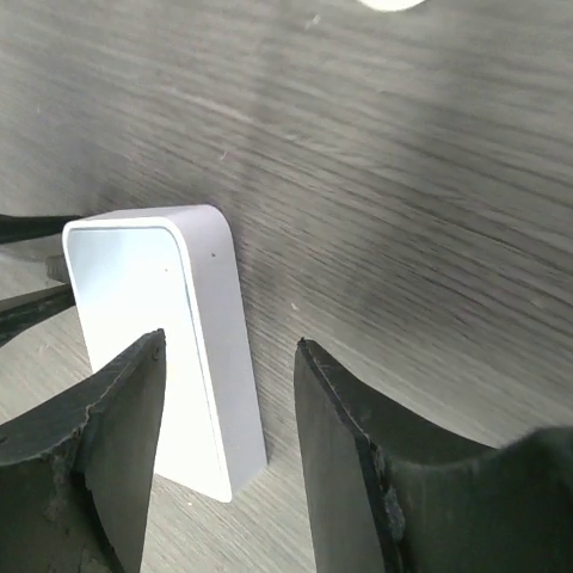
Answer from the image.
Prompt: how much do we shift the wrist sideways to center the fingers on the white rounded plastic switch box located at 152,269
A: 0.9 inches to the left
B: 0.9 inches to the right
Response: A: 0.9 inches to the left

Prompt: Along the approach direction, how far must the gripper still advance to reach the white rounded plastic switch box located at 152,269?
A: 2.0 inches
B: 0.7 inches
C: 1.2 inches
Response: C: 1.2 inches

